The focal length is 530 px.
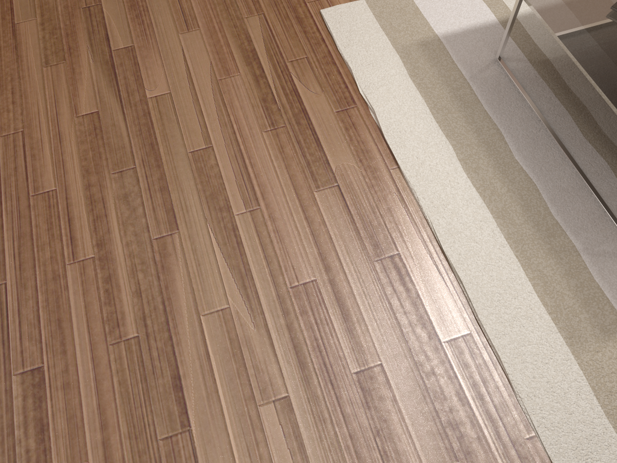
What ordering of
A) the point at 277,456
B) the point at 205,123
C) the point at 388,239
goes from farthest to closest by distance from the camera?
the point at 205,123 > the point at 388,239 > the point at 277,456

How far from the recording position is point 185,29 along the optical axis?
2.06m

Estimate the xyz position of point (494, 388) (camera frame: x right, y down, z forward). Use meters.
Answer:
(0.48, 0.40, 1.37)

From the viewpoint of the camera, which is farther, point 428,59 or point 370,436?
point 428,59

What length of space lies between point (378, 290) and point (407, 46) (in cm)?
98

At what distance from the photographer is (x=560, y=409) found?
4.38 feet

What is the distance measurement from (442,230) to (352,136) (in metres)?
0.45

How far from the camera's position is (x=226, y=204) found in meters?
1.67

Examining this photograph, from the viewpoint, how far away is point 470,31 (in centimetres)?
200

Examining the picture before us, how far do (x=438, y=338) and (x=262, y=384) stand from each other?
1.60ft

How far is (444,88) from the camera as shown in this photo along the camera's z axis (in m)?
1.86

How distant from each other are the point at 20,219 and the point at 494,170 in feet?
4.90

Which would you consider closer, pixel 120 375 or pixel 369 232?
pixel 120 375

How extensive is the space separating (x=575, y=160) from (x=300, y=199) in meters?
0.88

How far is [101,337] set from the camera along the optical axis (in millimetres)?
1469

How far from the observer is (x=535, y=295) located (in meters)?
1.48

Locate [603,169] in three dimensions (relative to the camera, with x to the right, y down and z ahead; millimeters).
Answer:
(924, -194, 1674)

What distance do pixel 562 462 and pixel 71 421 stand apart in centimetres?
122

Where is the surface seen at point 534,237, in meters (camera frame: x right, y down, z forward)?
(0.66, 0.02, 1.57)

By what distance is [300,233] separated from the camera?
1609 mm

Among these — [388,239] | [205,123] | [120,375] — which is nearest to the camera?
[120,375]

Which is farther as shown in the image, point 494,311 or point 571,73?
point 571,73

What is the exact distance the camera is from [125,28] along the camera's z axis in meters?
2.08
